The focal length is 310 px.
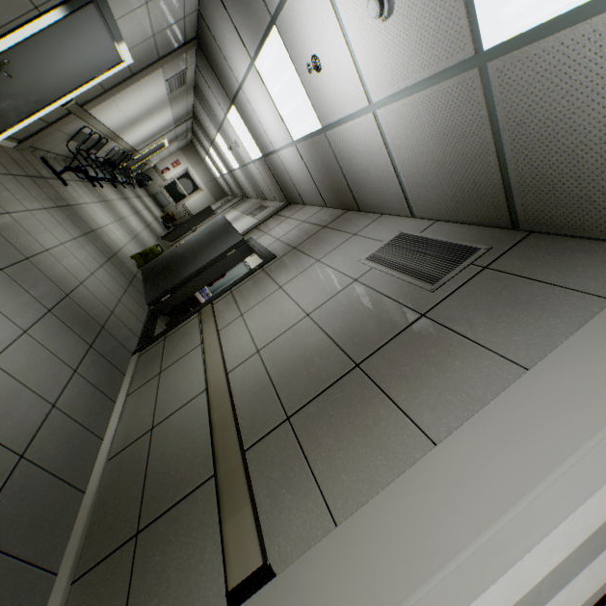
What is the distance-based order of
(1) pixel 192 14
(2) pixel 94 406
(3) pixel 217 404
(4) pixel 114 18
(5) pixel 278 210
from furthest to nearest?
(5) pixel 278 210 → (1) pixel 192 14 → (4) pixel 114 18 → (2) pixel 94 406 → (3) pixel 217 404

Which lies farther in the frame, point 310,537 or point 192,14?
point 192,14

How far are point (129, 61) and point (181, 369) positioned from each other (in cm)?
445

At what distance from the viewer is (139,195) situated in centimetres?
1282

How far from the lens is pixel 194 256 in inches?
228

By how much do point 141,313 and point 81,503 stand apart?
334 centimetres

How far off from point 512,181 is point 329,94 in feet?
5.98

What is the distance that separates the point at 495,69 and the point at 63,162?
790 cm

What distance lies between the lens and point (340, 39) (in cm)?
224

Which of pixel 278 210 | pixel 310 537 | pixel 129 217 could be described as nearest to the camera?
pixel 310 537

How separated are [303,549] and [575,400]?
1.11 meters

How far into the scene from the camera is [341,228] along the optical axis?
11.9 ft

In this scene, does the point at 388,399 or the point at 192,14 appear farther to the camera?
the point at 192,14

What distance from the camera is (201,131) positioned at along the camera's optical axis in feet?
34.2

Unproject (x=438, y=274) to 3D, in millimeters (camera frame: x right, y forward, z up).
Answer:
(890, 2014, 190)

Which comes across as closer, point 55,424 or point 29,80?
point 55,424

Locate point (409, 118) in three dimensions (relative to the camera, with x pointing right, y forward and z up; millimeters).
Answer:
(744, 2135, 1281)

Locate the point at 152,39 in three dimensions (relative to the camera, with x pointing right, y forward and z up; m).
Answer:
(-2.05, 4.20, 3.60)

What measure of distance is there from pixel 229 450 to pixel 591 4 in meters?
2.43

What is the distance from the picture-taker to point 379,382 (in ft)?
5.21

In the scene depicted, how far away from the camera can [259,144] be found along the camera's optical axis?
221 inches

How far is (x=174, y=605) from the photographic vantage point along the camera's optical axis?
1.24 metres

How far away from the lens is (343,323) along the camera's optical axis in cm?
215
